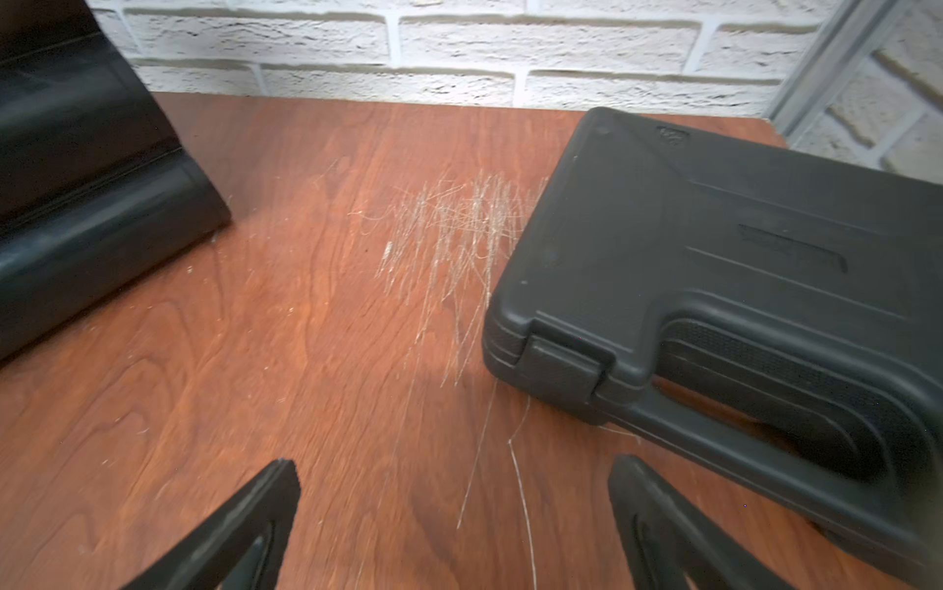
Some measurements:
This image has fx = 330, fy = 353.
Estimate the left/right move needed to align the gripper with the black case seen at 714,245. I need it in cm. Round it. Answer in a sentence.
The side offset from the fingertips to the black case seen at 714,245 works out to 12 centimetres to the right.
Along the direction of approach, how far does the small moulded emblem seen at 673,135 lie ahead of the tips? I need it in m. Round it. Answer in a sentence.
Counting only the direction the gripper points, the small moulded emblem seen at 673,135 is ahead of the jaw tips by 0.16 metres.
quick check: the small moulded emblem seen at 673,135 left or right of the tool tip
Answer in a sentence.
Horizontally, the small moulded emblem seen at 673,135 is offset from the gripper to the right.
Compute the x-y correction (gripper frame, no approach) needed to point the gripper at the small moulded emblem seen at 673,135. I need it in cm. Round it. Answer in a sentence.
Move the gripper 13 centimetres to the right and 8 centimetres up.
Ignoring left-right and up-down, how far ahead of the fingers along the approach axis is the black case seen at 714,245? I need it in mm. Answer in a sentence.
Looking down the gripper's axis, the fingertips are behind the black case seen at 714,245 by 87 millimetres.
